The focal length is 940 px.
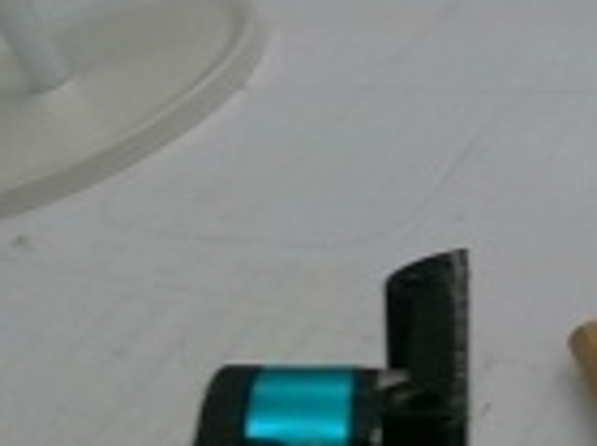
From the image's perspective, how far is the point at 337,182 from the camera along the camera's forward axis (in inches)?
13.07

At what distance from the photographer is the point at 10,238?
38.5 centimetres

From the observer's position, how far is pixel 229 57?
1.429 feet

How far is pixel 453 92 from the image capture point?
35.7 centimetres

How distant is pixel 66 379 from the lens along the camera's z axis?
0.290 meters

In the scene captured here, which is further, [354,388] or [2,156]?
[2,156]

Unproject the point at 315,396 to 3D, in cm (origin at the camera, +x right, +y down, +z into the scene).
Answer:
(0.2, 1.6, 8.5)

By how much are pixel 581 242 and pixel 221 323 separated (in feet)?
0.360

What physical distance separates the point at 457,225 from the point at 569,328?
0.211ft

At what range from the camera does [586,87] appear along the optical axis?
1.066 feet

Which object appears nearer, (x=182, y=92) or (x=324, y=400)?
(x=324, y=400)

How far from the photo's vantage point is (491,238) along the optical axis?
272 millimetres

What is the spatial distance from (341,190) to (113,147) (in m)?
0.117

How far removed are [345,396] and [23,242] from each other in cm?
31.3

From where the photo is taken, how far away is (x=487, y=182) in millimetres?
298

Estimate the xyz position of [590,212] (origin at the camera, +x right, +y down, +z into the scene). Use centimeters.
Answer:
(8.6, -0.3, 26.5)

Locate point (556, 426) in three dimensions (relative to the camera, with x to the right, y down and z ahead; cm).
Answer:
(5.9, 4.6, 20.4)

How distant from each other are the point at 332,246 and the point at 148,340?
6.3 centimetres

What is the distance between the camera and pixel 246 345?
272mm

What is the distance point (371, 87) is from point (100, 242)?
4.83 inches

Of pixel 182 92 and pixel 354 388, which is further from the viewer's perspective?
pixel 182 92
